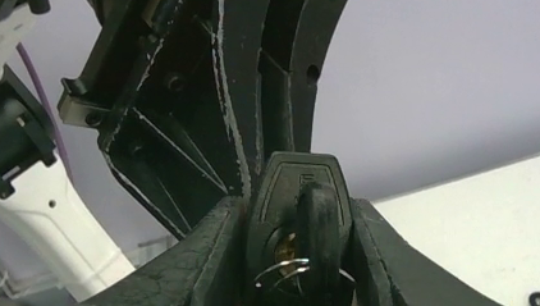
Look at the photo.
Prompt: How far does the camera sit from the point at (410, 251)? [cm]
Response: 10.4

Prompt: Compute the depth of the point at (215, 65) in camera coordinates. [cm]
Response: 17.3

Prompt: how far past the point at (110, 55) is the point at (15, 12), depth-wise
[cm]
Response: 13.4

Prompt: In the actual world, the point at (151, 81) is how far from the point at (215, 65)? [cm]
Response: 2.8

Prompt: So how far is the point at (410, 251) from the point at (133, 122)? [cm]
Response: 12.0

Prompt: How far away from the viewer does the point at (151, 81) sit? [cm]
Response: 18.9

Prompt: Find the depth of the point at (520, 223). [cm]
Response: 76.2

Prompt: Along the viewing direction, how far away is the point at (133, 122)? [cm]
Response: 19.4

